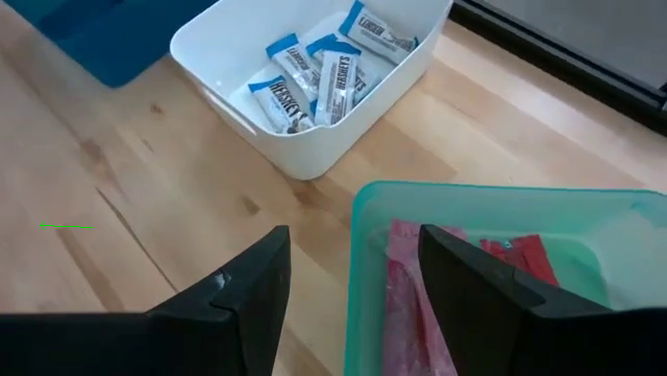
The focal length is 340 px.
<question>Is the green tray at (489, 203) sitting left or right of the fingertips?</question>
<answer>Right</answer>
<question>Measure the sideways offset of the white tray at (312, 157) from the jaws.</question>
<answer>Left 0.026 metres</answer>
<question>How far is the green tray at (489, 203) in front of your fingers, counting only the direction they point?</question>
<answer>Approx. 0.100 metres</answer>
